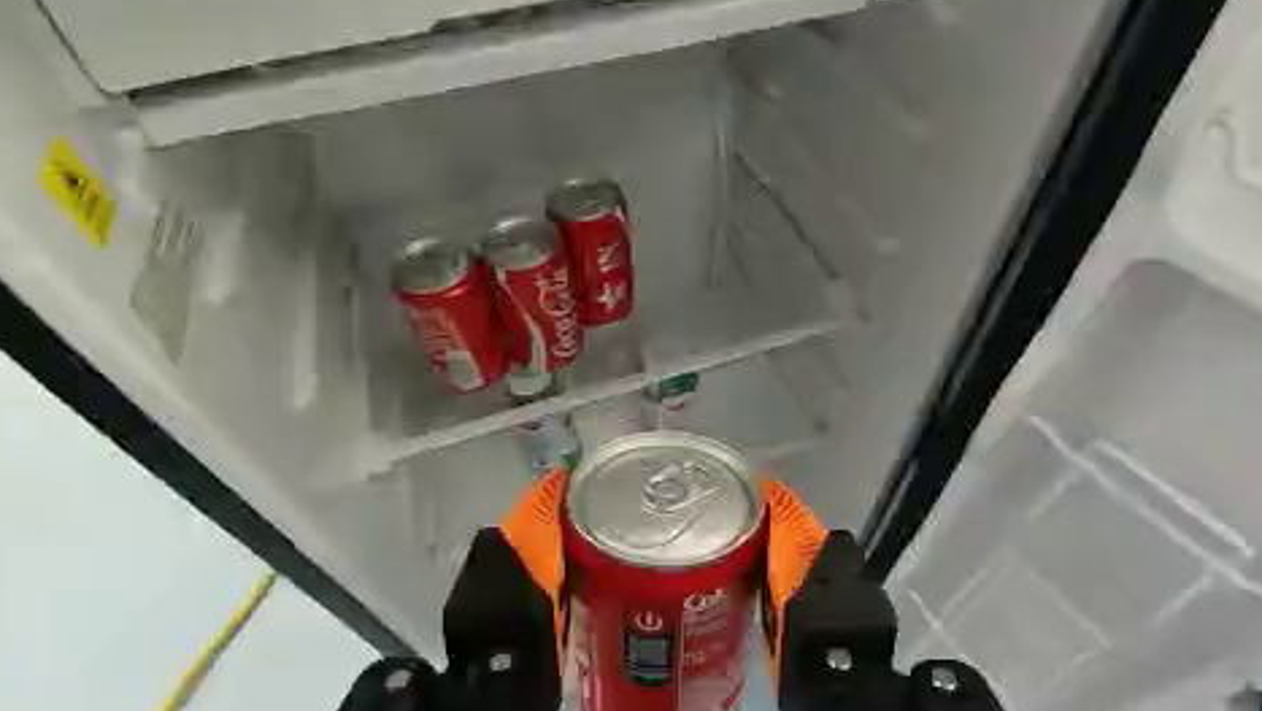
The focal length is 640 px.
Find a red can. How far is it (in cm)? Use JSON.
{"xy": [590, 209], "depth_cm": 44.3}
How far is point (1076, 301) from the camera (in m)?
0.277
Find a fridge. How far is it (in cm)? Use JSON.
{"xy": [1022, 74], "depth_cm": 30.6}
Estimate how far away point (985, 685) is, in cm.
12.0
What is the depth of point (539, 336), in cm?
45.5
